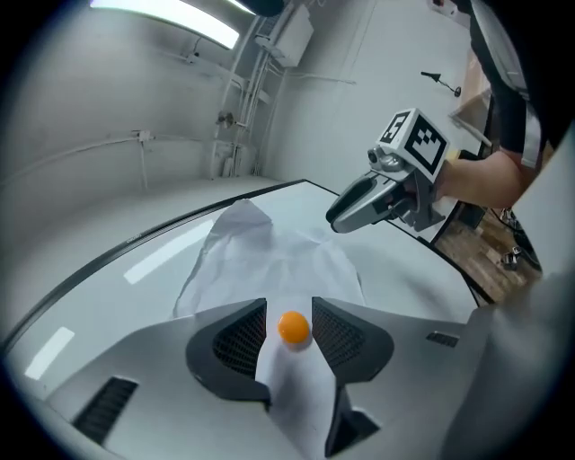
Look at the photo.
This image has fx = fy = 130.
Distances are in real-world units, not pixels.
Operator: What is the direct line distance between the spot at pixel (296, 289) and the spot at pixel (380, 190)?
Robot: Straight line: 6.0 in.
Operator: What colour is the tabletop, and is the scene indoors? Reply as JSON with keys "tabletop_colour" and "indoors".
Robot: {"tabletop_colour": "white", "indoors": true}
Operator: Please give distance of the spot at pixel (288, 168) from the spot at pixel (264, 199).
Robot: It comes to 76.0 in.
Operator: How far from the spot at pixel (307, 330) is the spot near (294, 328)?
Robot: Approximately 0.5 in.
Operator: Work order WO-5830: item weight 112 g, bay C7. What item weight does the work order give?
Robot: The work order gives an item weight of 112 g.
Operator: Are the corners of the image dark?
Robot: Yes, the corners are dark, as in a wide-angle lens view.
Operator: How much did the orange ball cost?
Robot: Can't tell from the photo.
